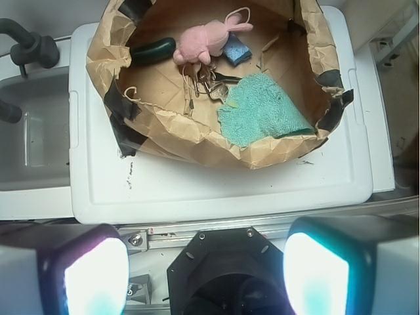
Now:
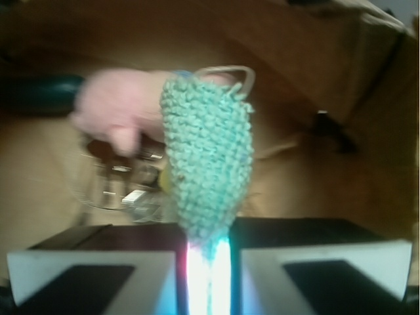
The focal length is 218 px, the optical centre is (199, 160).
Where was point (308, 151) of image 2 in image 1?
[287, 41]
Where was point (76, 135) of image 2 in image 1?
[175, 66]
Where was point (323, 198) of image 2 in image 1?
[300, 62]
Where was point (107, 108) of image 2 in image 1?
[195, 44]
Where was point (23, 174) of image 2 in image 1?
[158, 91]
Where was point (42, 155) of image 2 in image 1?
[163, 80]
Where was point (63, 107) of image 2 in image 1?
[165, 55]
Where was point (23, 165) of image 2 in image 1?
[156, 87]
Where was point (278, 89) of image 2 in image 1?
[264, 14]
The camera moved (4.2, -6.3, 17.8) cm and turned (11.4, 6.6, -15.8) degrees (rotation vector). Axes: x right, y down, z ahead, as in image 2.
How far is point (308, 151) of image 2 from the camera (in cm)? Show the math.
Same point in image 1: (287, 41)
Lens distortion: too large to triangulate
Estimated depth ≈ 15.5 cm
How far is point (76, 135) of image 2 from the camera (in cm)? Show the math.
Same point in image 1: (175, 66)
Lens distortion: small
Without the rotation = (175, 66) rotated by (-11.4, -6.6, 15.8) degrees = (171, 107)
Shift in x = 171 − 76 = 95 px
Pixels from centre = 171 − 199 = -28 px
Depth = (focal length × move right − pixels from centre × move ahead) ÷ shift = (218 × 4.2 − (-28) × 17.8) ÷ 95 = (915.6 − (-498.4)) ÷ 95 = 1414 ÷ 95 = 14.9 cm
